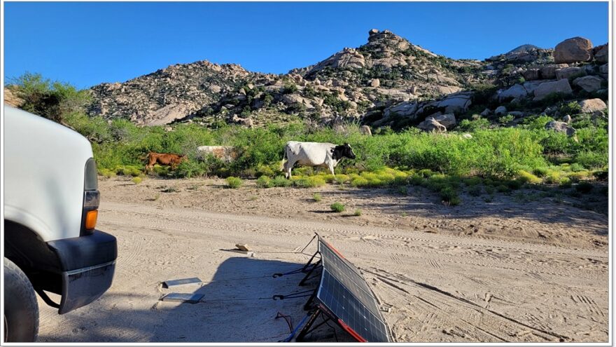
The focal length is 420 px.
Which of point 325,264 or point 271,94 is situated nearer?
point 325,264

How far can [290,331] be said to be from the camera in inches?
157

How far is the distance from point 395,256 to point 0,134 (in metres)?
5.88

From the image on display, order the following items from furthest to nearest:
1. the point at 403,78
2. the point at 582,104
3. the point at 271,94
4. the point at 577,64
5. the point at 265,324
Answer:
the point at 403,78
the point at 271,94
the point at 577,64
the point at 582,104
the point at 265,324

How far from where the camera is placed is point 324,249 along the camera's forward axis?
16.3 ft

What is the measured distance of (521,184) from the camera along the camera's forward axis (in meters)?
13.6

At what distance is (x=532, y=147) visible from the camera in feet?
65.5

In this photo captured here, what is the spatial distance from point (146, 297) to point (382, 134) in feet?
118

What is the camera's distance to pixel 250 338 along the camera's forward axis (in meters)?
3.90

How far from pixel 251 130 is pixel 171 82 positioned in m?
60.7

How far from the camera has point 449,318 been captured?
450cm

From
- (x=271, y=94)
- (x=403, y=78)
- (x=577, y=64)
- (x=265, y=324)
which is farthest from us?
(x=403, y=78)

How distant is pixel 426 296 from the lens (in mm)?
5160

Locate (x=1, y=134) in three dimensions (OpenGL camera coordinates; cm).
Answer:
(-173, 22, -235)

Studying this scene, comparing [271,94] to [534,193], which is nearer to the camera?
[534,193]

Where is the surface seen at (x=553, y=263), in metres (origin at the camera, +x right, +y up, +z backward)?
(3.97, -1.45, -6.75)

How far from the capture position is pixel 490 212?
10391mm

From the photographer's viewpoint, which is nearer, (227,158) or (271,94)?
(227,158)

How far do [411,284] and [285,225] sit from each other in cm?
435

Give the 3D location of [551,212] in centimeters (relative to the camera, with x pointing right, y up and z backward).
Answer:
(597, -96, -1020)

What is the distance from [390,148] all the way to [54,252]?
19843 millimetres

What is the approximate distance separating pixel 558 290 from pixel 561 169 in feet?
46.2

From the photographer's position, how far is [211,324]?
4137mm
